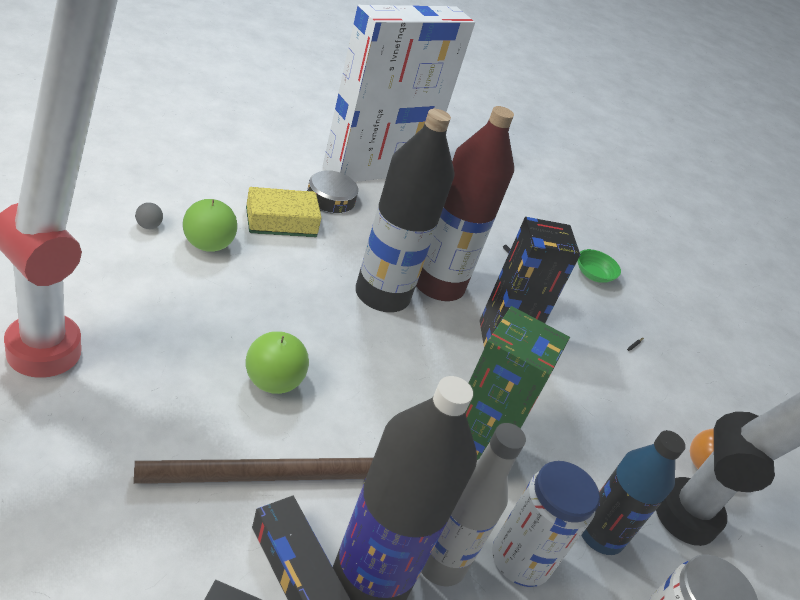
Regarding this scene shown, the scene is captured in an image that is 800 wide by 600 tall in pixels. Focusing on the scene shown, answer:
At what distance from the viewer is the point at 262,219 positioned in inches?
47.64

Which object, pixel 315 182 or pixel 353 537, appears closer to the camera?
pixel 353 537

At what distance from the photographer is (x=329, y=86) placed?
164.9cm

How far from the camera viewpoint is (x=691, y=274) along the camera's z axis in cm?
145.9

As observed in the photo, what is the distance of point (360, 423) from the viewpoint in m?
0.998

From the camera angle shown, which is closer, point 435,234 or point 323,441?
point 323,441

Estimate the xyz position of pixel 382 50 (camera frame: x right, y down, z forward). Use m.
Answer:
(-0.028, -0.395, 1.235)

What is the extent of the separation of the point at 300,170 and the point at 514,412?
684 mm

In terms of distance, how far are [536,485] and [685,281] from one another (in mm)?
766

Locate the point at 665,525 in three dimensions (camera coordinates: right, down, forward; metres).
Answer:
(0.337, 0.286, 0.991)

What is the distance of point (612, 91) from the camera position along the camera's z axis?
2.015 meters

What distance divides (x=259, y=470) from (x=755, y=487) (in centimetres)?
57.2

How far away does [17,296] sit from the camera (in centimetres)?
87.4

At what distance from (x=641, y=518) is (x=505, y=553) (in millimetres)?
164

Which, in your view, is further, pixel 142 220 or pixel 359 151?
pixel 359 151

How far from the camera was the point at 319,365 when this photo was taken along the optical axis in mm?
1055

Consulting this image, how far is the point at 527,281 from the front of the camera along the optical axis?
106.9 cm
